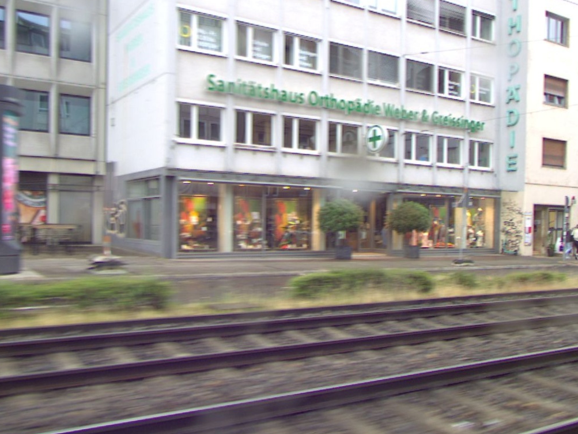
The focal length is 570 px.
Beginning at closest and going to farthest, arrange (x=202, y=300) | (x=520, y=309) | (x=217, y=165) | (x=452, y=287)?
1. (x=202, y=300)
2. (x=520, y=309)
3. (x=452, y=287)
4. (x=217, y=165)

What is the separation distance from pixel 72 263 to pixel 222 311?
971 centimetres

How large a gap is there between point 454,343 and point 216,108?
66.3ft

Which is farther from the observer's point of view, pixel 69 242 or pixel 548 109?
pixel 548 109

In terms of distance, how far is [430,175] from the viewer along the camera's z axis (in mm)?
28807

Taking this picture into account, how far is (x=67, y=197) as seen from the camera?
2591 centimetres

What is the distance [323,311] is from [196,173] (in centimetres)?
1225

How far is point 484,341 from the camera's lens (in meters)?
7.41

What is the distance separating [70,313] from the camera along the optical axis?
766 centimetres

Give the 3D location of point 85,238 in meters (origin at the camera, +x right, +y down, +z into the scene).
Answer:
(-9.70, 0.96, 26.35)

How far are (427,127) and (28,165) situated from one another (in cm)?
1897

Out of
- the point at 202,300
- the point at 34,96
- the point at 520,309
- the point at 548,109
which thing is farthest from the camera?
the point at 34,96

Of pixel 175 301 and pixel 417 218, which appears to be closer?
pixel 175 301

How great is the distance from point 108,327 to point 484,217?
27.6 m

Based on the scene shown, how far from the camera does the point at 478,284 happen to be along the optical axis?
41.7ft

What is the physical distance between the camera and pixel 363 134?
25935 millimetres

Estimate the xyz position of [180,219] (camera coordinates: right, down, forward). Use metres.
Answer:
(-4.17, 0.08, 21.48)

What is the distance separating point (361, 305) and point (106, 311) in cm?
452

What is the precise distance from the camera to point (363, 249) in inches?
1058

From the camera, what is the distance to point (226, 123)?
22087 millimetres

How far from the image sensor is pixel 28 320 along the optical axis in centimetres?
730

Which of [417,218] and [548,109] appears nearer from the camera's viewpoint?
[417,218]

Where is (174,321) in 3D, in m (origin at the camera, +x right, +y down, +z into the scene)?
(-1.69, 1.47, 8.21)
